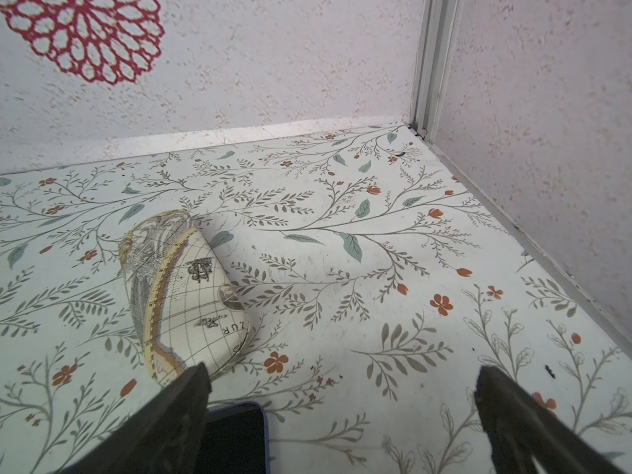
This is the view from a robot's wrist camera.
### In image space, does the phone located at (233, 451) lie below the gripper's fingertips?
Yes.

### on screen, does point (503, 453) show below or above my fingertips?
Below.

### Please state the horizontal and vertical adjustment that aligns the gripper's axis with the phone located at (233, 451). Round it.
0.06 metres left and 0.08 metres down.

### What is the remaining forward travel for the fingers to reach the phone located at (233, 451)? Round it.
About 0.02 metres.

